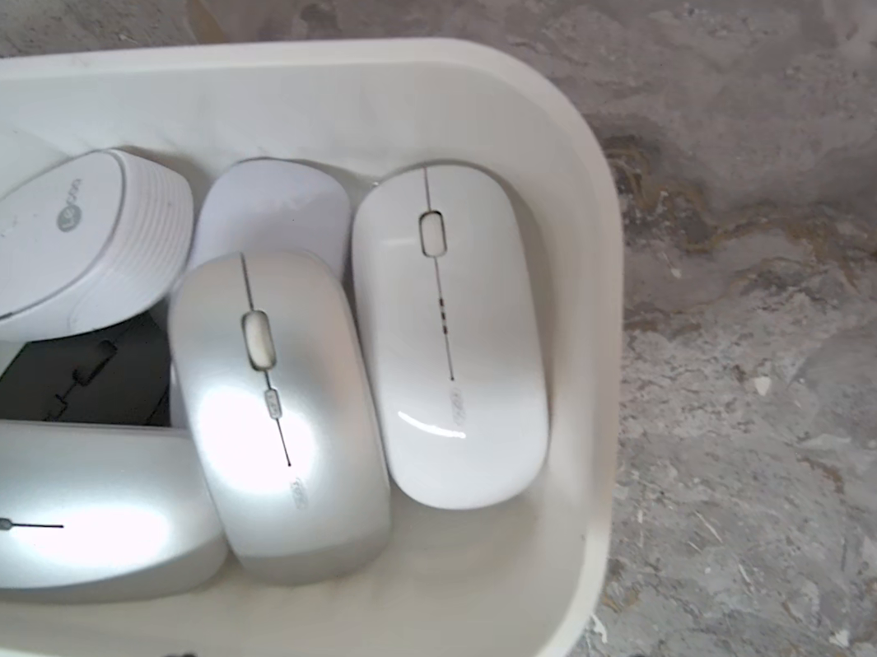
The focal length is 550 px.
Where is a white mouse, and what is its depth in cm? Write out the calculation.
Pixel: (449, 330)
Endpoints: (364, 351), (535, 322)
Size in pixels = √((535 − 364)² + (351 − 322)²) = 173 px
True size ≈ 5.6 cm
Depth = focal length × true size ÷ size in pixels = 550 × 5.6 ÷ 173 = 17.8 cm
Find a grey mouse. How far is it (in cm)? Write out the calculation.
Pixel: (272, 382)
Endpoints: (241, 255), (320, 579)
Size in pixels = √((320 − 241)² + (579 − 255)²) = 333 px
True size ≈ 10.3 cm
Depth = focal length × true size ÷ size in pixels = 550 × 10.3 ÷ 333 = 17.0 cm
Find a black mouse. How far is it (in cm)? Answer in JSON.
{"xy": [91, 379], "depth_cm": 20.3}
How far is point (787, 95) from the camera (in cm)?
18.6
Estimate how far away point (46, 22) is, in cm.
22.8
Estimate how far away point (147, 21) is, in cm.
22.2
